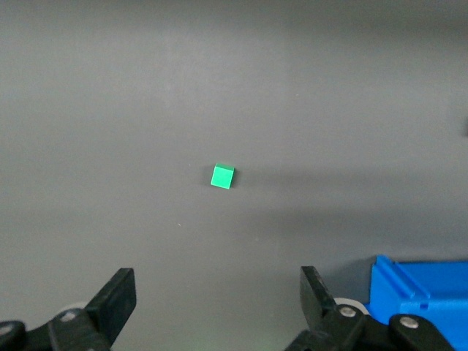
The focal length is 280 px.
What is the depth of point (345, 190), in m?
0.547
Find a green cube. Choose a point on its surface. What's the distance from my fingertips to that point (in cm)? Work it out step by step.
Where the fingertips would meet: at (218, 285), depth ≈ 16.4 cm
Green cube: at (223, 173), depth ≈ 53.4 cm
Forward = object depth − fingertip depth = 53.4 − 16.4 = 37.0 cm
Right of the fingertips ≈ -1.4 cm
Down from the fingertips ≈ -7.2 cm
Straight-line distance = √(forward² + right² + down²) = √(37.0² + (-1.4)² + (-7.2)²) = 37.7 cm
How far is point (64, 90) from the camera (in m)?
0.524
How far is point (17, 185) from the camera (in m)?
0.568
